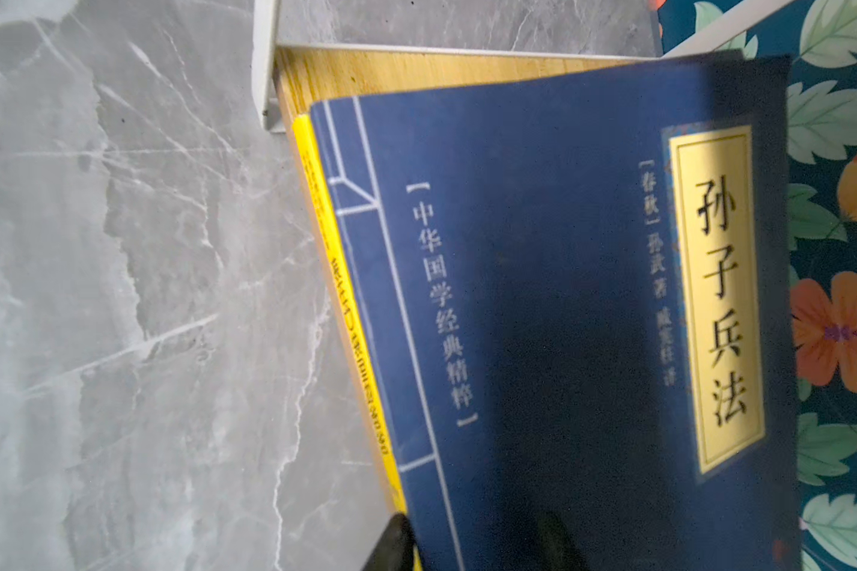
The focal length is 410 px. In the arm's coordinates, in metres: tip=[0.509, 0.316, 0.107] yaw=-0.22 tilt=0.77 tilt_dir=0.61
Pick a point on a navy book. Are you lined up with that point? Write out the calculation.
Navy book: pixel (551, 225)
Spot straight below the gripper: (466, 532)
Offset right in the image ≈ 0.013 m
Offset up in the image ≈ 0.066 m
Image right, in the arm's axes = (cos(yaw), sin(yaw)) = (cos(-0.22), sin(-0.22)) = (0.976, -0.218)
Image up, in the arm's axes = (-sin(yaw), cos(yaw)) = (0.218, 0.976)
Move = offset right × image right + offset up × image up = 0.013 × (0.976, -0.218) + 0.066 × (0.218, 0.976) = (0.027, 0.062) m
New position = tip + move = (0.509, 0.316) + (0.027, 0.062) = (0.536, 0.378) m
Distance to move = √(0.027² + 0.062²) = 0.068 m
Lined up (within 0.02 m)? 0.068 ≥ 0.02, so no
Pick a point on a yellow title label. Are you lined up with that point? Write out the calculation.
Yellow title label: pixel (711, 159)
Spot straight below the gripper: (466, 532)
Offset right in the image ≈ 0.062 m
Offset up in the image ≈ 0.088 m
Image right, in the arm's axes = (cos(yaw), sin(yaw)) = (cos(-0.22), sin(-0.22)) = (0.976, -0.218)
Image up, in the arm's axes = (-sin(yaw), cos(yaw)) = (0.218, 0.976)
Move = offset right × image right + offset up × image up = 0.062 × (0.976, -0.218) + 0.088 × (0.218, 0.976) = (0.080, 0.072) m
New position = tip + move = (0.509, 0.316) + (0.080, 0.072) = (0.589, 0.388) m
Distance to move = √(0.080² + 0.072²) = 0.108 m
Lined up (within 0.02 m)? 0.108 ≥ 0.02, so no
